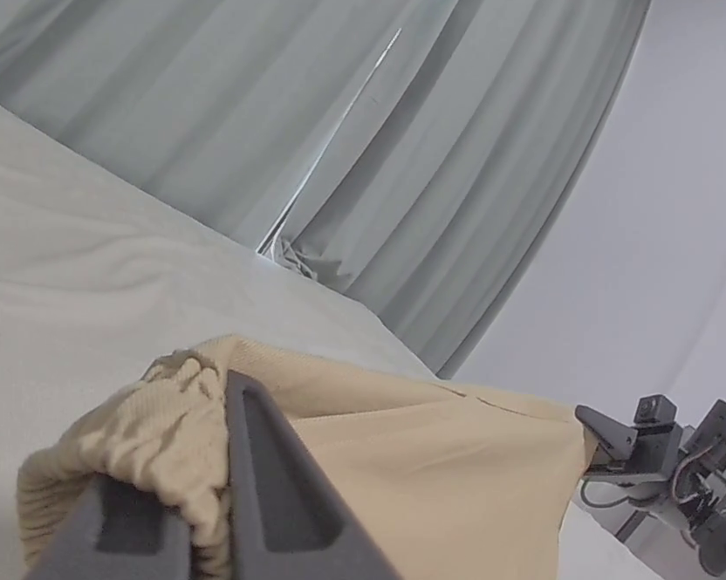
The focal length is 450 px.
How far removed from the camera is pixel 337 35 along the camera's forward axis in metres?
1.087

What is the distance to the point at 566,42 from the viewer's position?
1.720 metres

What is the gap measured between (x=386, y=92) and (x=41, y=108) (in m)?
0.963

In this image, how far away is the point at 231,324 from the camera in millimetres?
654

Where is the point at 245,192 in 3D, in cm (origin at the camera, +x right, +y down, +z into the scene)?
(-31.3, -25.9, 119.3)

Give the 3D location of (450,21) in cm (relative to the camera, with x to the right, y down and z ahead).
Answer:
(32.7, -80.9, 130.7)

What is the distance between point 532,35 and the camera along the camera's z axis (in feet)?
5.144

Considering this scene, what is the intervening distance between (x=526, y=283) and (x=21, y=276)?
2.203 m

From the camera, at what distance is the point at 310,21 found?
3.333 ft

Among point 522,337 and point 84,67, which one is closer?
point 84,67

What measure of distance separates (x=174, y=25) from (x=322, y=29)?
0.404 meters

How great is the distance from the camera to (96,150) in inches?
34.45

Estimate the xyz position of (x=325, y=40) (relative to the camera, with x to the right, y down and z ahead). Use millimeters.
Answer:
(-69, -639, 1073)

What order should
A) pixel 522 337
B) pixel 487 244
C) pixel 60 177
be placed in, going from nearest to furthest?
pixel 60 177 → pixel 487 244 → pixel 522 337

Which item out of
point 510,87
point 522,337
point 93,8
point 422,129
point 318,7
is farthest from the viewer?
point 522,337

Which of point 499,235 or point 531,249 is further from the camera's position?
point 531,249

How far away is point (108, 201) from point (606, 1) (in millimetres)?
2253

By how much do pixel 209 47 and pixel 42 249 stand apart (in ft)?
2.387

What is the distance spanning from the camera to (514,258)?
7.108 feet

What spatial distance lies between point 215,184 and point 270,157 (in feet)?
0.557

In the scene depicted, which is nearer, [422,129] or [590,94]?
[422,129]

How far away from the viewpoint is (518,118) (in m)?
1.751

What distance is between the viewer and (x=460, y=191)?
5.665 feet
